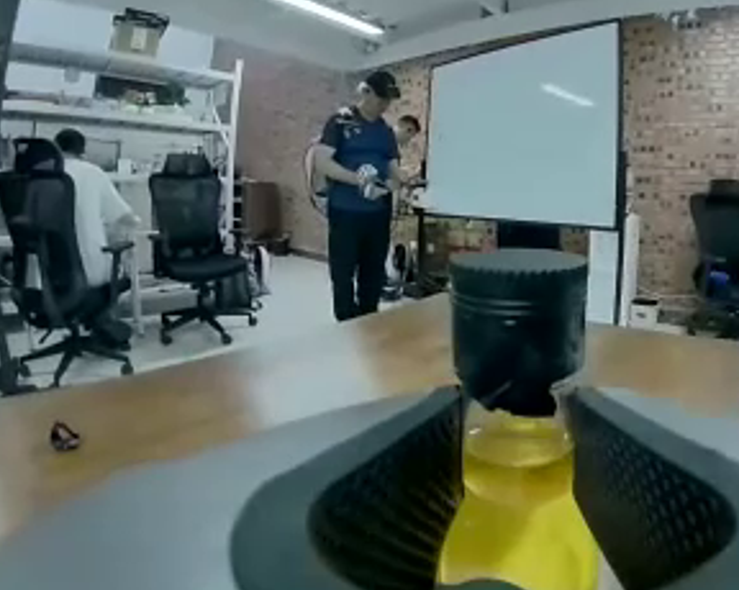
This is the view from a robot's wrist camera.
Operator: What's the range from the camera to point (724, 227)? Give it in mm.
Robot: 1709 mm
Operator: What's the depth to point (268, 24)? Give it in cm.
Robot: 364.5 cm
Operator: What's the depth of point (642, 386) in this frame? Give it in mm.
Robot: 370 mm
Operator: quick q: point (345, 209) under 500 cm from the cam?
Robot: yes
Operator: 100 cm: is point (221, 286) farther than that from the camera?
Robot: yes
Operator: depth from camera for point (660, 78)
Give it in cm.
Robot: 201.5 cm
